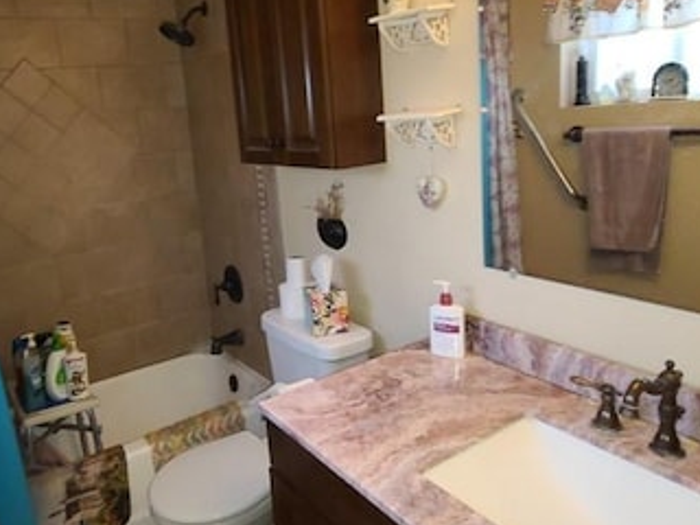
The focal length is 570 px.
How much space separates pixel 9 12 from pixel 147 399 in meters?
1.86

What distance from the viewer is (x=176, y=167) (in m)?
2.71

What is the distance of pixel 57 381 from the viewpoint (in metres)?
2.01

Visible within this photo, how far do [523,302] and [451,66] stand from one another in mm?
591

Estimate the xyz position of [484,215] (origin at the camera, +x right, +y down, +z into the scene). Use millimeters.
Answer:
(310, -121, 1437)

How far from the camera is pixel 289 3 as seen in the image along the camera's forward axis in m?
1.52

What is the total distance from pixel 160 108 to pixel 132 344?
1.16 metres

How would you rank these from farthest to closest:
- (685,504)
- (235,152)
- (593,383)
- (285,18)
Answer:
1. (235,152)
2. (285,18)
3. (593,383)
4. (685,504)

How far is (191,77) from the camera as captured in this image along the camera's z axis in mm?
2577

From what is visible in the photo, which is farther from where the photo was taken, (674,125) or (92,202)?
(92,202)

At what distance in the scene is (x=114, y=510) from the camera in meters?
2.02

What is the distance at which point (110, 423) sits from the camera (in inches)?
103

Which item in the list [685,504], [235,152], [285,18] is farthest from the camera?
[235,152]

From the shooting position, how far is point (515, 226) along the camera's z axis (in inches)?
54.5

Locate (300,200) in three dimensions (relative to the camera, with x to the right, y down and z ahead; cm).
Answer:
(-19, -23, 202)

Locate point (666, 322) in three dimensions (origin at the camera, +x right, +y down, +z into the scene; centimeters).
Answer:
(58, 10, 118)

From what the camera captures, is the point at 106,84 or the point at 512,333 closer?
the point at 512,333

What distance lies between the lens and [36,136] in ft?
7.59

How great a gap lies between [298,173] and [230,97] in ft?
1.96

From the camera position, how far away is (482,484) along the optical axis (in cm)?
113

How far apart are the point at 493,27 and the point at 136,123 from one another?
6.02 feet

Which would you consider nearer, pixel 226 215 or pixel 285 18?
pixel 285 18

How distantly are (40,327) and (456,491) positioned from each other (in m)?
2.09
